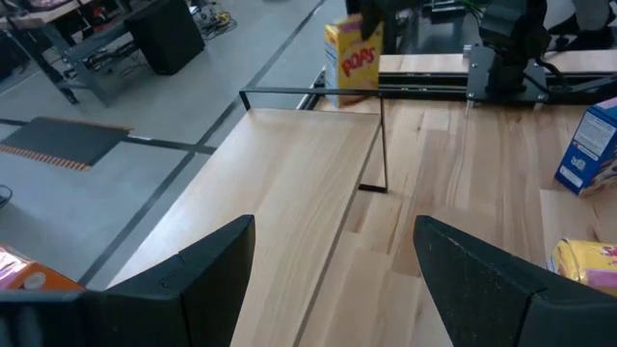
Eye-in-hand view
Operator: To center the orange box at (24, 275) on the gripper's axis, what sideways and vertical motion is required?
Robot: 16.7 cm left, 5.3 cm down
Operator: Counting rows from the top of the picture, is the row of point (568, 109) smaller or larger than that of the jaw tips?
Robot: Smaller
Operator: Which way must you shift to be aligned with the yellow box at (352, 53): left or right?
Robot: Right
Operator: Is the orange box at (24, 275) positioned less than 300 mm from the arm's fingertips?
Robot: Yes
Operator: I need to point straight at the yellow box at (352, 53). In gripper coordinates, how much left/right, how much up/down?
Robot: 4.7 cm right, 6.8 cm up
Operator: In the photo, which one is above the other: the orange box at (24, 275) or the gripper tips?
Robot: The gripper tips
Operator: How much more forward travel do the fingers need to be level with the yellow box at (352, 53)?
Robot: ~37.4 cm
